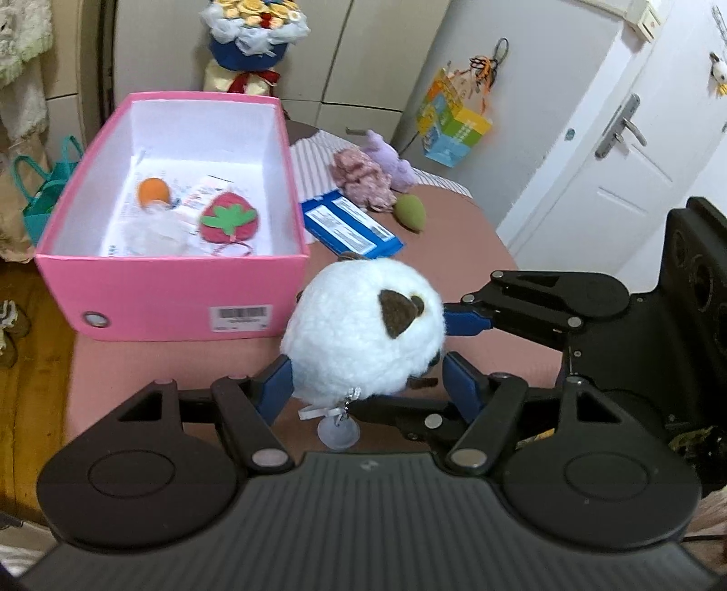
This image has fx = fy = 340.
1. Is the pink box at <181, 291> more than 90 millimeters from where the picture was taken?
Yes.
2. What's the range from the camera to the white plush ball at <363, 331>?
It's 136 millimeters away.
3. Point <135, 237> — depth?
About 259 millimeters from the camera.
